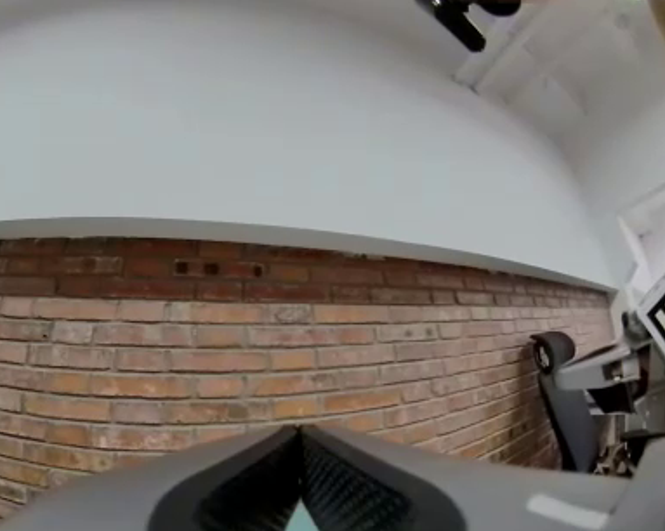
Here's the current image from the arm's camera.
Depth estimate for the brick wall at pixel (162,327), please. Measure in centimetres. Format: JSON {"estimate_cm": 50.9}
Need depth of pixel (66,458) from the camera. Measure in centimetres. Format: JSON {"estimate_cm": 29.0}
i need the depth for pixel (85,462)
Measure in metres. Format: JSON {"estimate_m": 0.310}
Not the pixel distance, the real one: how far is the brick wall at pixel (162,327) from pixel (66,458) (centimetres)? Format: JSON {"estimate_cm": 39.7}
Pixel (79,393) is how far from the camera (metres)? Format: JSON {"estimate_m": 0.366}
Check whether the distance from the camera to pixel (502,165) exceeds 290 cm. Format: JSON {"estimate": false}
